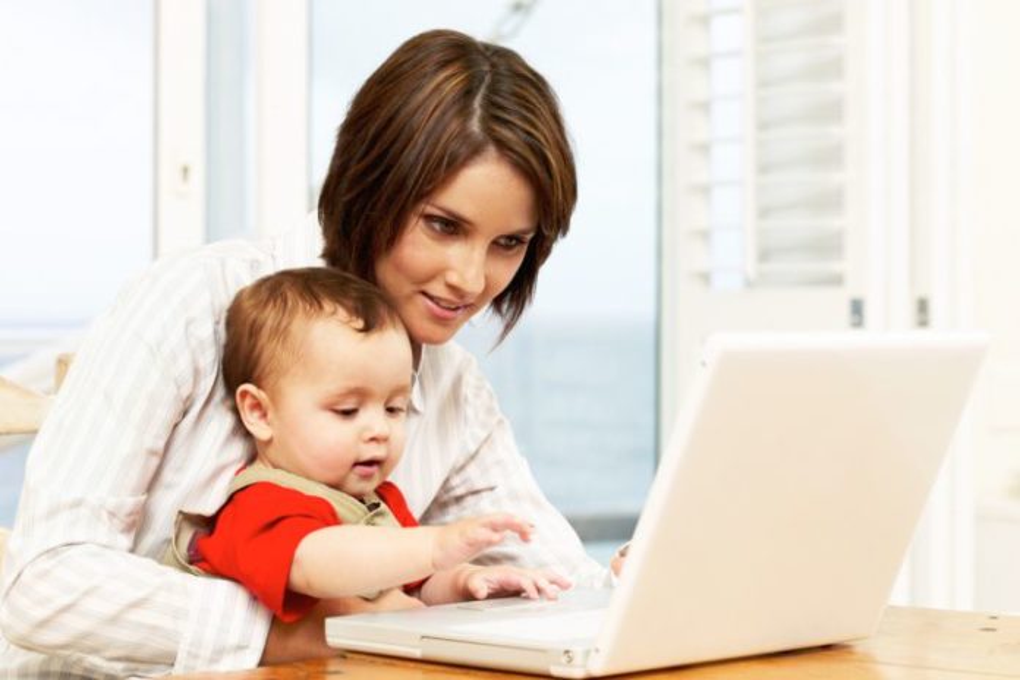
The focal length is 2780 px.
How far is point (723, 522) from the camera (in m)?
1.665
